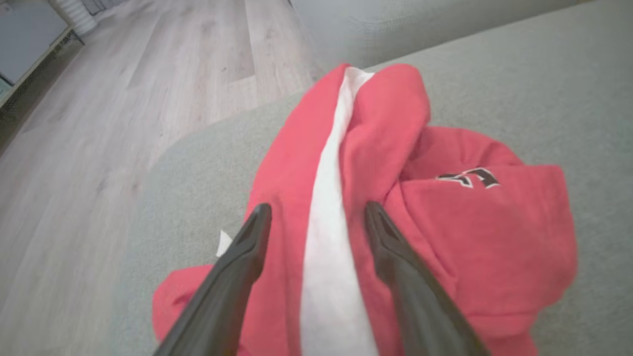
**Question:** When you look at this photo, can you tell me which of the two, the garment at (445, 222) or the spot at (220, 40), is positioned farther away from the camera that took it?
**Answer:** the spot at (220, 40)

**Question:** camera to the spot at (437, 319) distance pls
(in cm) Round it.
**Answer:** ~6 cm

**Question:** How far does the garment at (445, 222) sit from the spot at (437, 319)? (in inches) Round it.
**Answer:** ~2 in

